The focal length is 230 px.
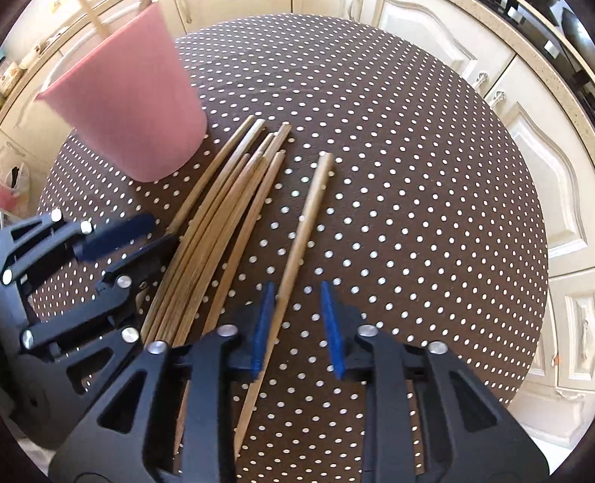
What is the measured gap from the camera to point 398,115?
14.8 centimetres

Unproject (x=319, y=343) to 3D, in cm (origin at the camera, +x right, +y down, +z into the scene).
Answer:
(1.2, 5.6, 12.0)

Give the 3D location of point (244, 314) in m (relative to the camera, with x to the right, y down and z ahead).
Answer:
(-0.022, 0.030, 0.092)

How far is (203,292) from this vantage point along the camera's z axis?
12.3 cm

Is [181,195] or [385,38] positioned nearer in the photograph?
[181,195]

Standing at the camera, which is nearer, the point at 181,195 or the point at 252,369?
the point at 252,369

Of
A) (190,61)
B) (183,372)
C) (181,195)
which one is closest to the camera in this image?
(183,372)

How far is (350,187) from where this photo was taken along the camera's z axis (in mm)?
136

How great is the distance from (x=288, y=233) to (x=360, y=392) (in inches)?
4.12

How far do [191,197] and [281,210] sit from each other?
0.058 meters

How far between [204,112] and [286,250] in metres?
0.118

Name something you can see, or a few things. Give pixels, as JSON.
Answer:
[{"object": "pink bag", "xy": [8, 189]}, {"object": "pink cup", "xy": [126, 108]}]

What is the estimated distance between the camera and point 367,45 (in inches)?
6.69

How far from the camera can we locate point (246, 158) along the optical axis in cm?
14.0

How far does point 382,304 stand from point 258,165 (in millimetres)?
111

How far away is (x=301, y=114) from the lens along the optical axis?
14.6 centimetres

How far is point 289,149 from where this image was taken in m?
0.142

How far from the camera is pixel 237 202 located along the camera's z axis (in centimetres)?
13.3
